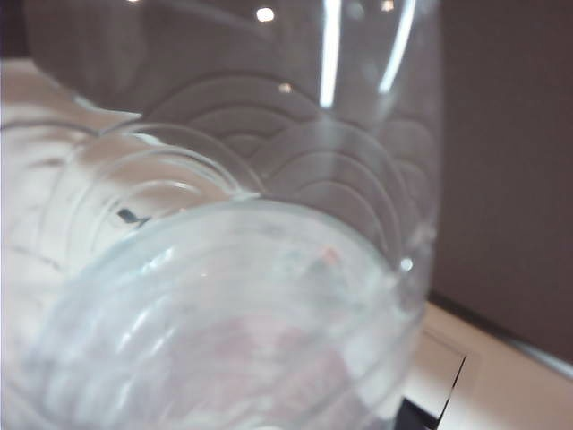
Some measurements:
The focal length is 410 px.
Distance between the point at (543, 279) and the point at (303, 163) please
1. 0.394 m
2. 0.276 m
3. 0.193 m
4. 0.135 m
Answer:
2
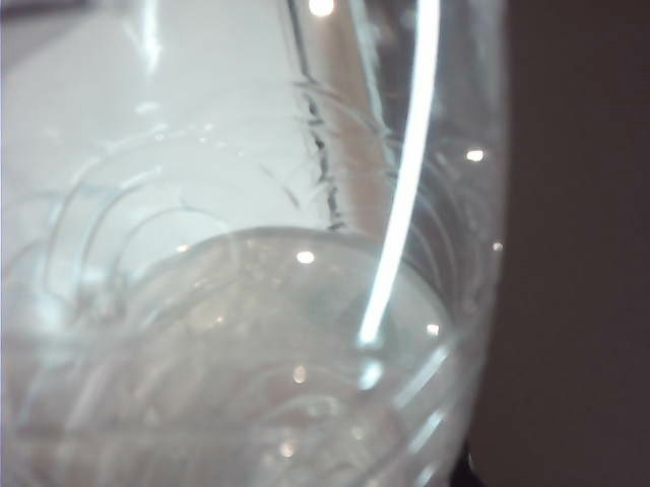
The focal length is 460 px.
Distance between the point at (521, 130) and the point at (616, 93) please
1. 0.073 m
2. 0.148 m
Answer:
1
